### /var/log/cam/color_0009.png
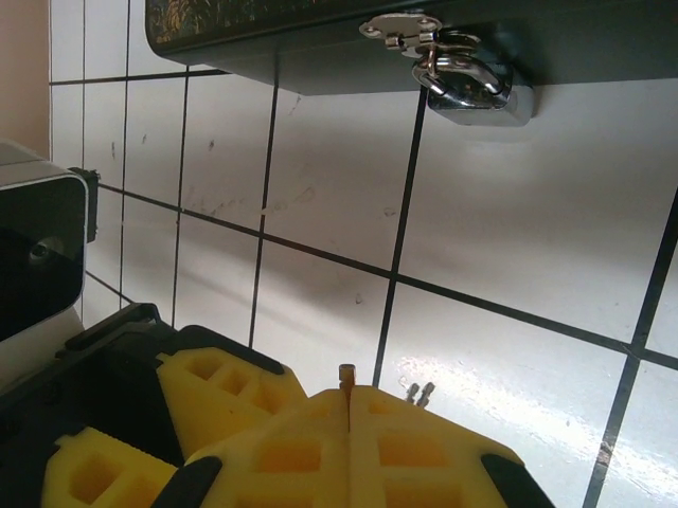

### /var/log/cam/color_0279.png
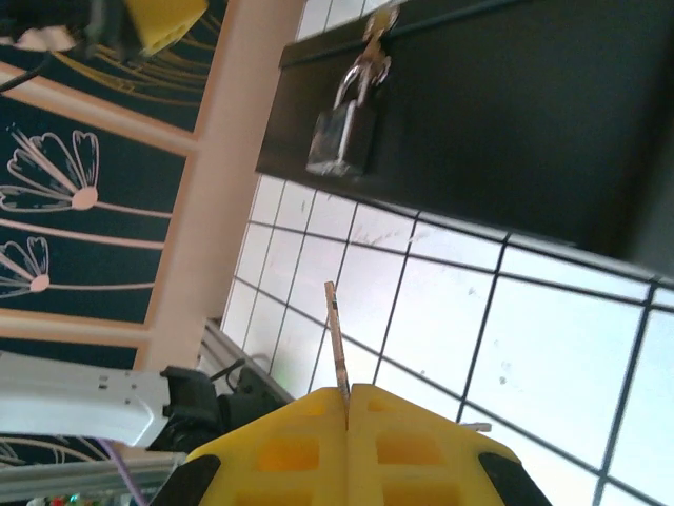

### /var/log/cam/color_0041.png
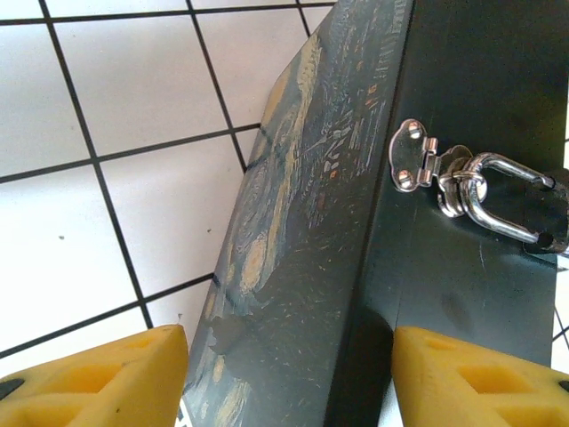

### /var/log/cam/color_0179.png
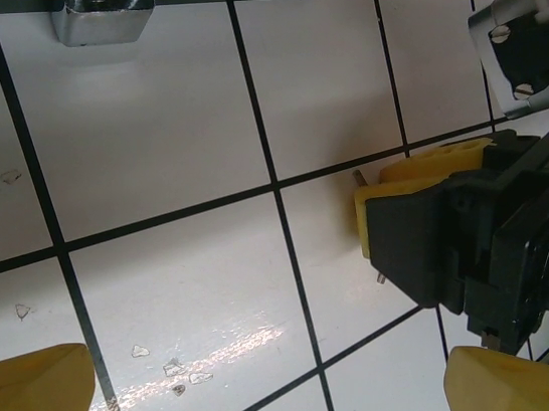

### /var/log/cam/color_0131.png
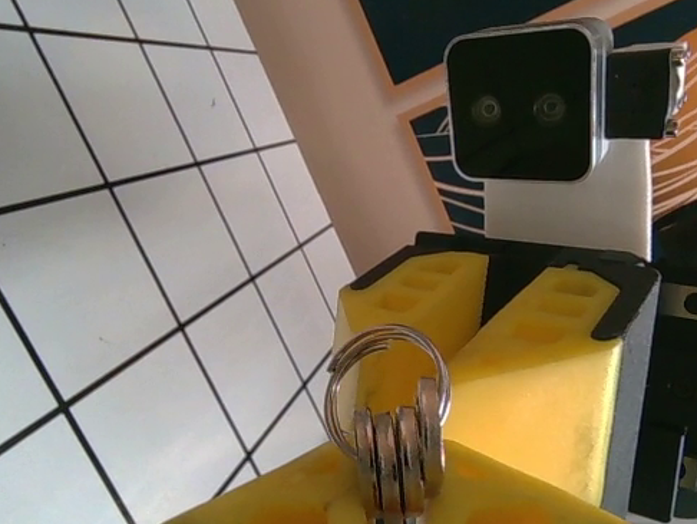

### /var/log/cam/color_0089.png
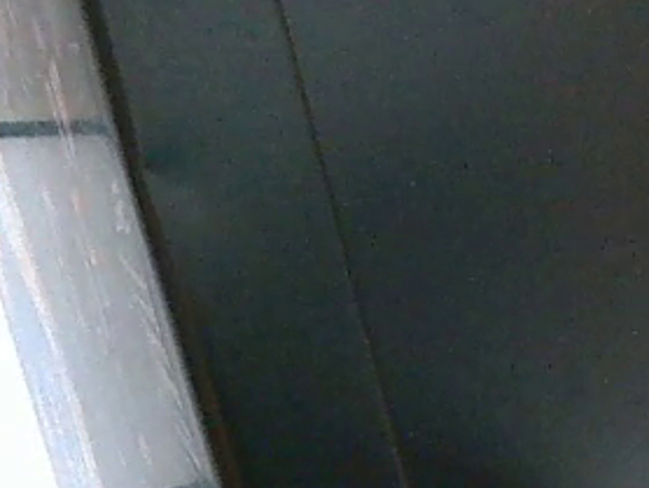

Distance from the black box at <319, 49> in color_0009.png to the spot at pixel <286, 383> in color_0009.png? Approx. 4.3 inches.
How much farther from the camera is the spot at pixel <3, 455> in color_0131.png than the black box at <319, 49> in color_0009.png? 4.7 inches.
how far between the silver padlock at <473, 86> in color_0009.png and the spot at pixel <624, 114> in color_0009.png Approx. 2.1 inches.
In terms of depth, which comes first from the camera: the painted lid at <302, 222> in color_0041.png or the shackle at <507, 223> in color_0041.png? The shackle.
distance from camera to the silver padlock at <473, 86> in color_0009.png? Approx. 5.4 inches.
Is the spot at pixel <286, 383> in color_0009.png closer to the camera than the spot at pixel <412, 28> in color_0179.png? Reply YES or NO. YES.
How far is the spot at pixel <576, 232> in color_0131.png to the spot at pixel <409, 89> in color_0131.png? Approx. 20.0 inches.
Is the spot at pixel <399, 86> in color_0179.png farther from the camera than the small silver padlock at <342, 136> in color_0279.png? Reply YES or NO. YES.
